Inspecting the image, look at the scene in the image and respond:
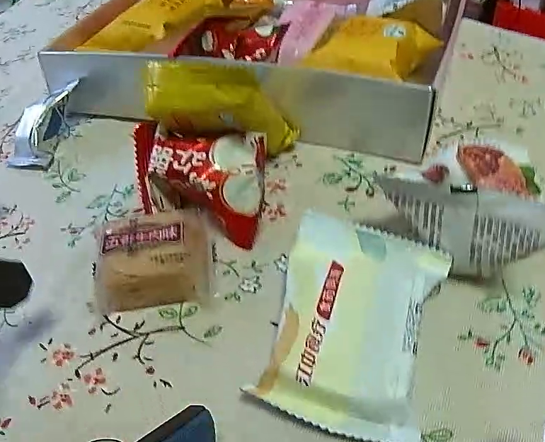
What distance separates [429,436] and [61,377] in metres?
0.142

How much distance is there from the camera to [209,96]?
21.1cm

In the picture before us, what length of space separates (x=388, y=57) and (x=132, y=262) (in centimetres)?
16.3

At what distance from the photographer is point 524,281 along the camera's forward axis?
20.7 cm

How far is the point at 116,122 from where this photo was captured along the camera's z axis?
12.65 inches

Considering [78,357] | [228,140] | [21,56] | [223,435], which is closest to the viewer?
[223,435]

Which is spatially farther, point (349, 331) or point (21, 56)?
point (21, 56)

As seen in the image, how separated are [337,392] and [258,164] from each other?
4.14 inches

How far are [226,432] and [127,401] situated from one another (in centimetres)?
4.0

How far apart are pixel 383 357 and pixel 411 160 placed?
0.415 feet

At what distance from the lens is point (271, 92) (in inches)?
10.45

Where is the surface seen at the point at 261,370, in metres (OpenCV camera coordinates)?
(-0.005, 0.054, 0.187)

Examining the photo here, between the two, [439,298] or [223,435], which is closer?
[223,435]

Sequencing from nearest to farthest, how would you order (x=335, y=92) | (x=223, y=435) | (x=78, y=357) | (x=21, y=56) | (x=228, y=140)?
1. (x=223, y=435)
2. (x=78, y=357)
3. (x=228, y=140)
4. (x=335, y=92)
5. (x=21, y=56)

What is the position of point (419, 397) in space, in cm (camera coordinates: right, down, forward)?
(5.1, 6.3, 17.4)

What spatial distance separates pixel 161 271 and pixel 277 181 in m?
0.084

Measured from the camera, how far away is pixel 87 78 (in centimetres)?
30.6

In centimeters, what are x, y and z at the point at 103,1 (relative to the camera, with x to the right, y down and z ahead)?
(-18.2, -22.7, 49.2)

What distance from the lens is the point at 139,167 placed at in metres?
0.240

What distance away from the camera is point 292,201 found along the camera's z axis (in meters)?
0.250

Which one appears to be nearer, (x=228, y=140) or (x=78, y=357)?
(x=78, y=357)

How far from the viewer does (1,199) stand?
0.282 m

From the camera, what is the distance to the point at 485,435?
0.160 metres
